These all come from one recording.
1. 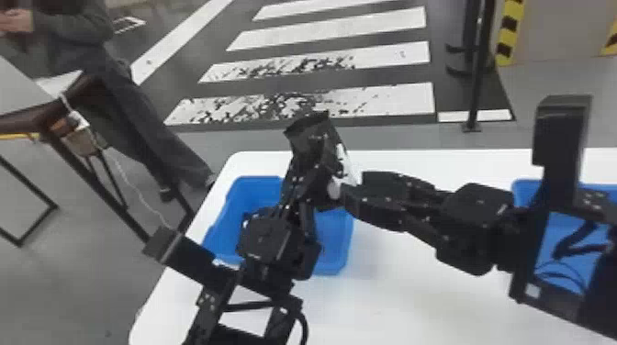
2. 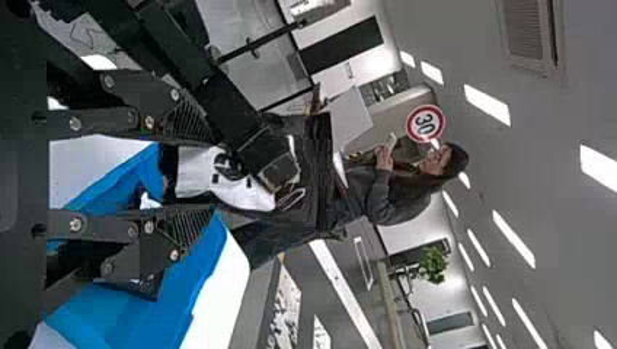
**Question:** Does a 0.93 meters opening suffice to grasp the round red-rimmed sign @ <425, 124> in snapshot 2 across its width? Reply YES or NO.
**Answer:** YES

